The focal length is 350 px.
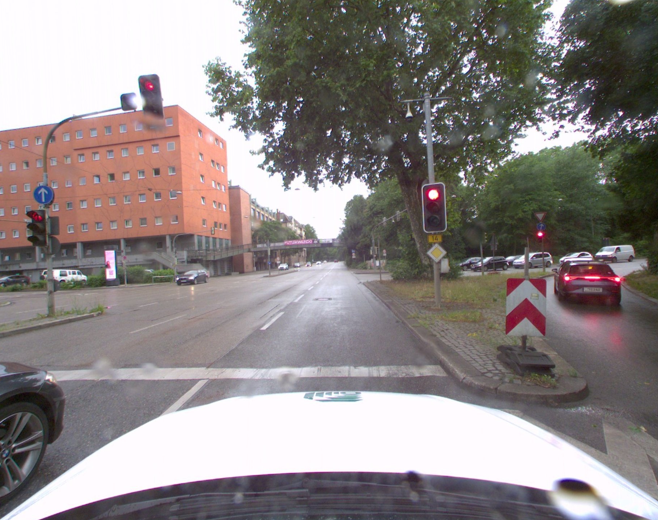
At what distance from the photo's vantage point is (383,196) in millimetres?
59134

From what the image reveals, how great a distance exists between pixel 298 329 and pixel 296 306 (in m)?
4.27

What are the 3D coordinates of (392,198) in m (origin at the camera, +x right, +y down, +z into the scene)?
(9.50, -9.16, 52.84)

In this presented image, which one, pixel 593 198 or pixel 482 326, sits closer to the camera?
pixel 482 326

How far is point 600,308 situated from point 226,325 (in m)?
10.9

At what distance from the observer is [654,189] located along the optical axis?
18858mm

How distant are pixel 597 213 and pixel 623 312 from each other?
56.8m

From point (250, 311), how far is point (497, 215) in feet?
186

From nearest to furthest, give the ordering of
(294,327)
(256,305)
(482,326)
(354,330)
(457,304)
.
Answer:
(482,326), (354,330), (294,327), (457,304), (256,305)

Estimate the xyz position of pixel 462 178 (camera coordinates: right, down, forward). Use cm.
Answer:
(890, -535, 2356)

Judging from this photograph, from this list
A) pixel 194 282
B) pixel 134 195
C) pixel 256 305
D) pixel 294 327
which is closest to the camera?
pixel 294 327

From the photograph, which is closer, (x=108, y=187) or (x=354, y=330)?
(x=354, y=330)

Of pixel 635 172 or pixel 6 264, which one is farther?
pixel 6 264

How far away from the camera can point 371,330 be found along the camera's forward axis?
7.62m

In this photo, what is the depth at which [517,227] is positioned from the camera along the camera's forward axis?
54408mm

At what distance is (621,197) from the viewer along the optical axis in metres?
22.3

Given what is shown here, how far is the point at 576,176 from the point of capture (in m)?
55.6

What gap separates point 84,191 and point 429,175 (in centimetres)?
6662

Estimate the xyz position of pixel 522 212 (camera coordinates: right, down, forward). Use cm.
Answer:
(2892, -706, 5257)

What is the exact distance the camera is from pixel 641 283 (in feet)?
51.9

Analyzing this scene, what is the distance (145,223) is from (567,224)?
68838mm

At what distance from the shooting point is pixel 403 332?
7.48m

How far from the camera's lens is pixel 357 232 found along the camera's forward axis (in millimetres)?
64261
